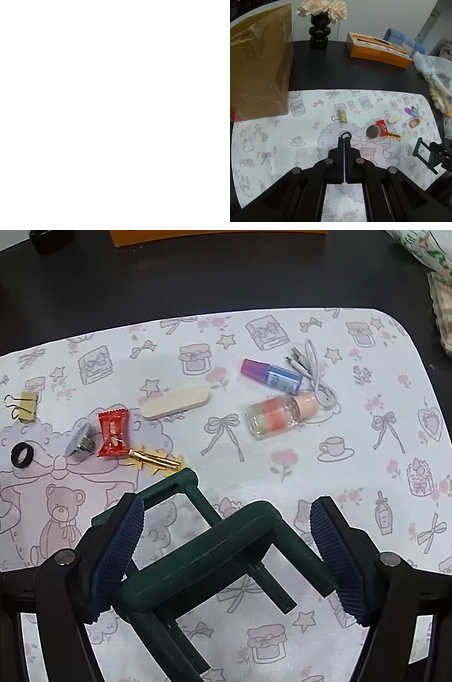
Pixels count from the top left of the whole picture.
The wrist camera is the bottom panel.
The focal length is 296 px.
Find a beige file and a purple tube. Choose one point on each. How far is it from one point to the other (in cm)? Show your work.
Beige file: at (175, 402), depth ≈ 26.1 cm
Purple tube: at (272, 374), depth ≈ 26.0 cm
Difference in the image plane ≈ 9.0 cm
Depth difference = 26.1 − 26.0 = 0.1 cm
Total distance = √(difference in the image plane² + depth difference²) = √(9.0² + 0.1²) = 9.0 cm
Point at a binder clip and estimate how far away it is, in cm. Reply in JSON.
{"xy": [26, 407], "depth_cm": 26.0}
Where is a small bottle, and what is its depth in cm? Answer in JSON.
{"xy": [280, 414], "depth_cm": 24.6}
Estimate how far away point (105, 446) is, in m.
0.241
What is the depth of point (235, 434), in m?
0.258
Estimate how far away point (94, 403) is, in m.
0.271
